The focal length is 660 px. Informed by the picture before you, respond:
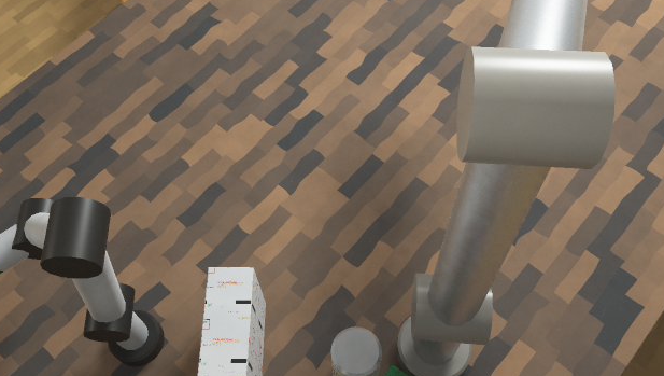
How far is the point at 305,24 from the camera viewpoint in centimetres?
128.2

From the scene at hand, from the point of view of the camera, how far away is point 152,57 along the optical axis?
125.2 centimetres

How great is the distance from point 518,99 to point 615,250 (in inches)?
28.34

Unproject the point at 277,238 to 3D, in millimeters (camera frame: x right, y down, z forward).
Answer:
(-89, 82, 1067)

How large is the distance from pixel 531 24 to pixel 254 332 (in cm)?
56.7

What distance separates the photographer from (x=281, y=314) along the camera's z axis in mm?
1007

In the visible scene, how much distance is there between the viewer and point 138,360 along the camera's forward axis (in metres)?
0.946

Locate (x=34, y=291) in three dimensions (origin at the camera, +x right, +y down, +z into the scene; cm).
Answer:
(-47.2, 16.4, 103.2)

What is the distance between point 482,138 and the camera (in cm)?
43.1

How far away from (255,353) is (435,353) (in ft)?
0.792

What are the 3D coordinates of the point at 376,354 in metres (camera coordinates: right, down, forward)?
(0.056, 0.215, 0.853)

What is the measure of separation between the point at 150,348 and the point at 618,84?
913 mm

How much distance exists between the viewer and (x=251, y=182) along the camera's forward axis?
1.117 metres

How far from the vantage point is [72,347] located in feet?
3.242

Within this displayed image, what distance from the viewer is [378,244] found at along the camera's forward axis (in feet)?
3.474

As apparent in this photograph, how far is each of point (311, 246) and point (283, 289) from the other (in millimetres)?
84

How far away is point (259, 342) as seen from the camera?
3.093 ft
